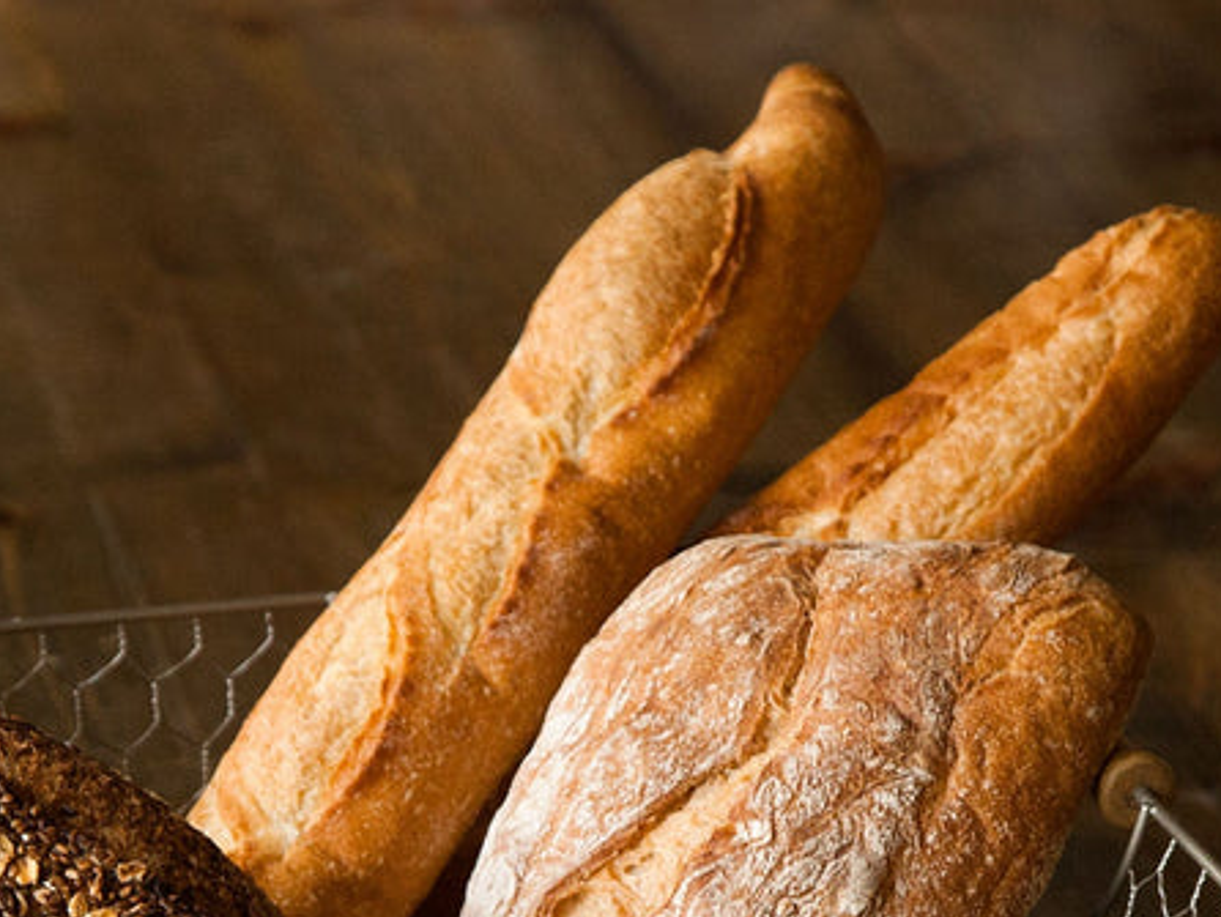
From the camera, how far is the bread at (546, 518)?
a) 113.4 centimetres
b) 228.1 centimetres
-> a)
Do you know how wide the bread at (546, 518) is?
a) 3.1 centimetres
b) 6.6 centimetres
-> b)
